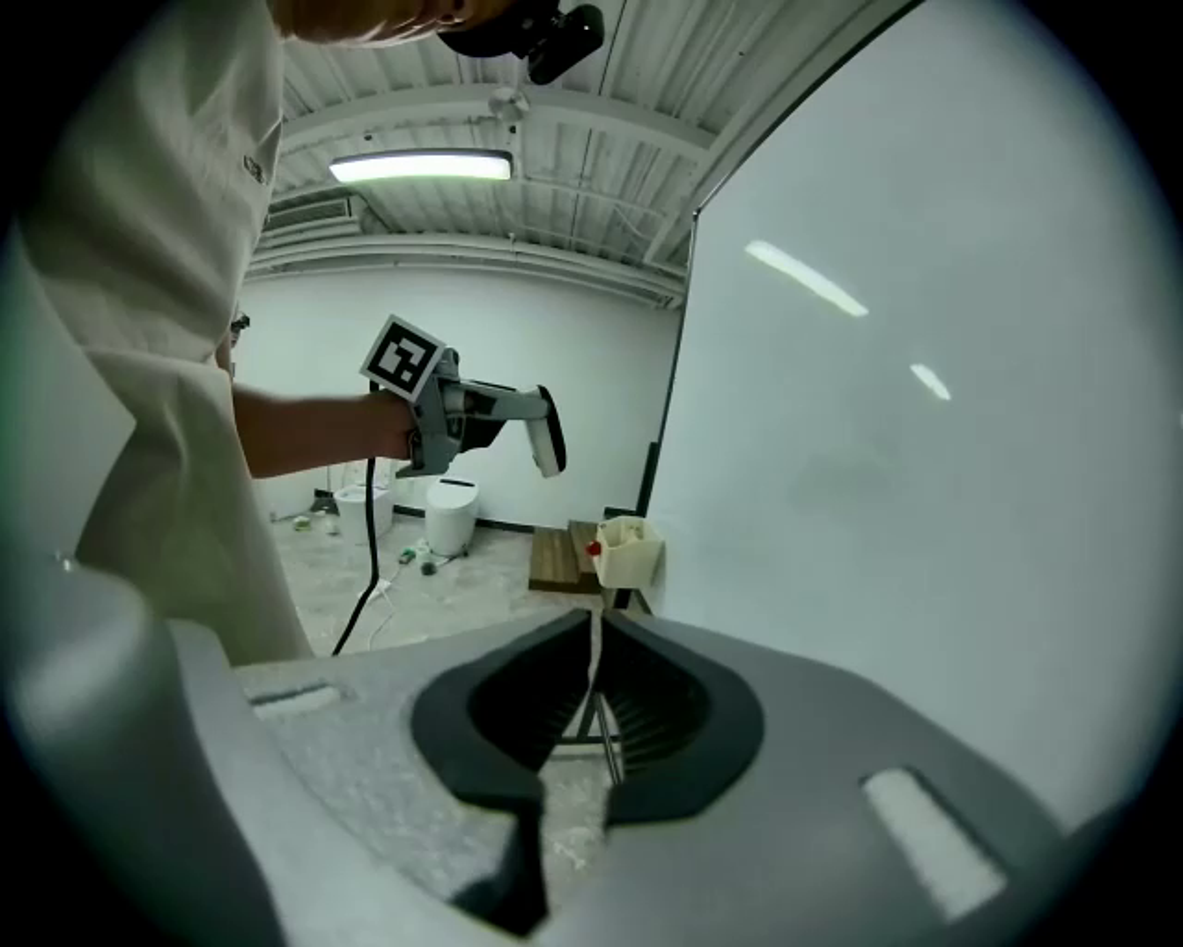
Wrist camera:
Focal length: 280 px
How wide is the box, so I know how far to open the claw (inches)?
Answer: approximately 4.2 inches
